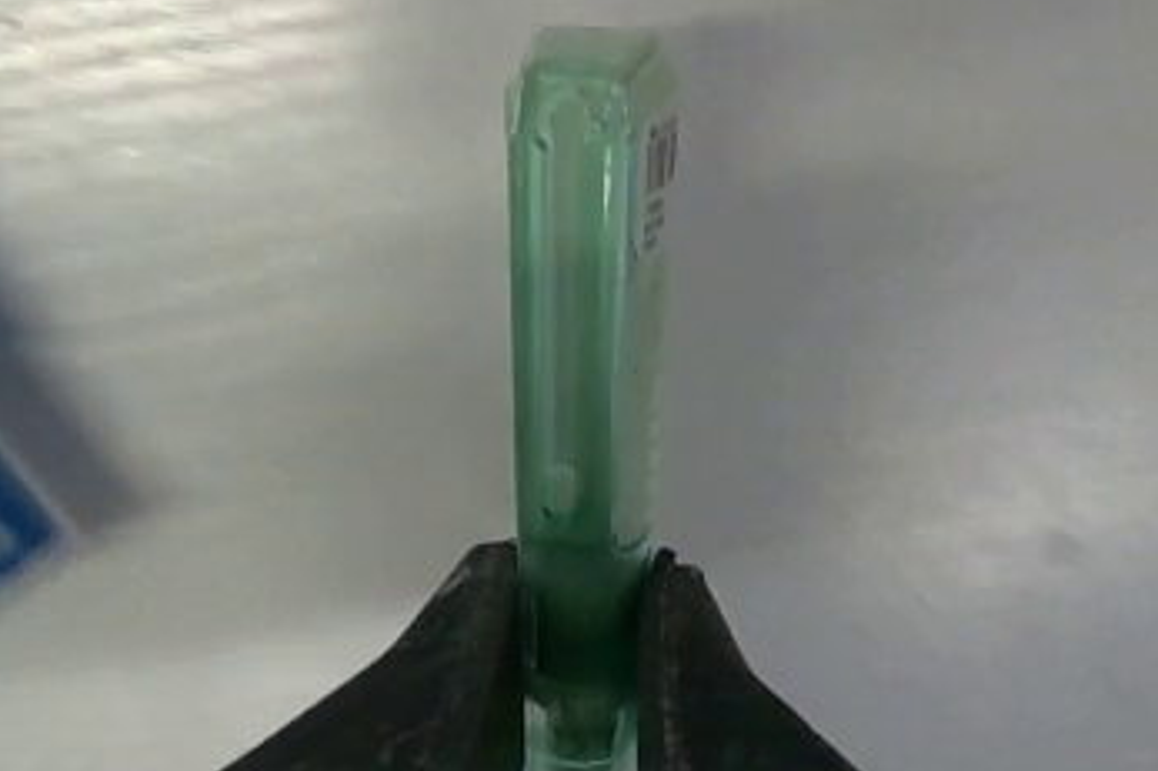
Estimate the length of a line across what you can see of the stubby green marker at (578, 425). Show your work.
Real size ≈ 1.3 cm
Edges: (515, 425), (652, 425)
Size in pixels = 652 - 515 = 137 px
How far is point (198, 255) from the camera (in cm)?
15.4
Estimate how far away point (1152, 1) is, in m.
0.16
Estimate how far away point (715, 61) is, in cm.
15.3
